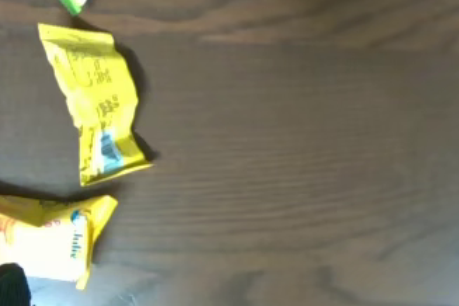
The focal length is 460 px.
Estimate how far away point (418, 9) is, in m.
0.396
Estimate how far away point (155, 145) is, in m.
0.344
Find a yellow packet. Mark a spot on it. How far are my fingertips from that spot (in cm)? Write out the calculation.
Where the fingertips would meet: at (241, 296), depth: about 9.5 cm
Yellow packet: at (93, 75), depth: about 30.6 cm
Ahead = object depth - fingertip depth = 30.6 - 9.5 = 21.1 cm
Right of the fingertips: about -10.0 cm
Down from the fingertips: about -7.1 cm
Distance = sqrt(ahead^2 + right^2 + down^2) = sqrt(21.1^2 + (-10.0)^2 + (-7.1)^2) = 24.4 cm
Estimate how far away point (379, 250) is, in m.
0.381
